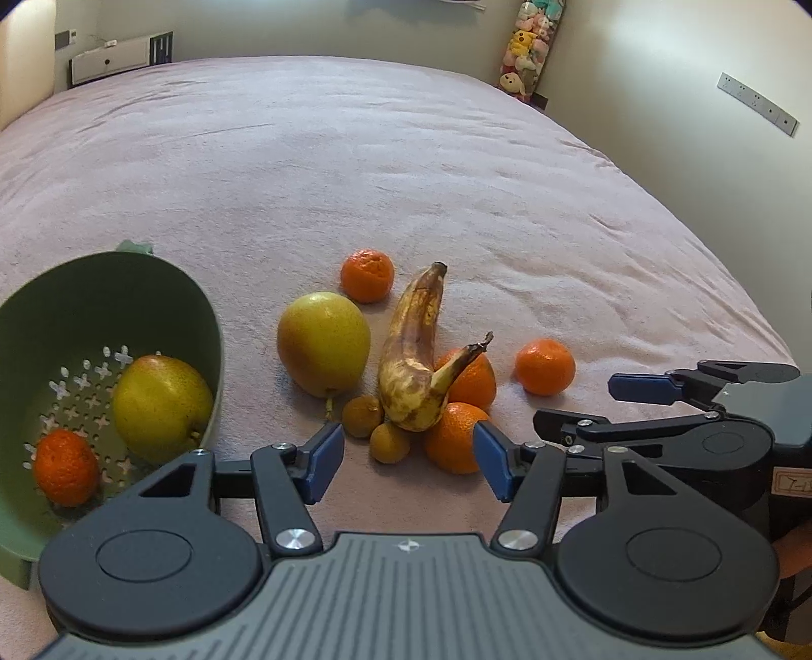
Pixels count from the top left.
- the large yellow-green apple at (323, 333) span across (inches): 2.4
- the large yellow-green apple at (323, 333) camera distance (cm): 22.8
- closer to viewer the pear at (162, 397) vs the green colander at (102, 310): pear
